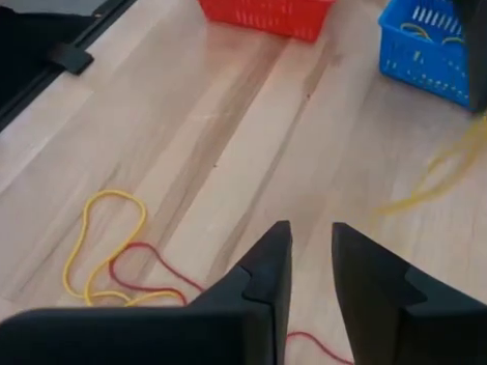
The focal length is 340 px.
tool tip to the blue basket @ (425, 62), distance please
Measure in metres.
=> 0.245 m
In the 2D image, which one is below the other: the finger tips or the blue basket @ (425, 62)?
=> The finger tips
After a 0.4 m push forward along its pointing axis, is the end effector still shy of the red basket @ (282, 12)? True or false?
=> False
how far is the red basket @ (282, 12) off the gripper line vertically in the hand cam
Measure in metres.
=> 0.093 m up
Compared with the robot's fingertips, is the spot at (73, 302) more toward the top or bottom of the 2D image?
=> Bottom
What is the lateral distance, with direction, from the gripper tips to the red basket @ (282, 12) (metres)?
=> 0.010 m to the left
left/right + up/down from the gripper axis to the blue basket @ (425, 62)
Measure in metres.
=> 0.114 m to the right; 0.049 m up
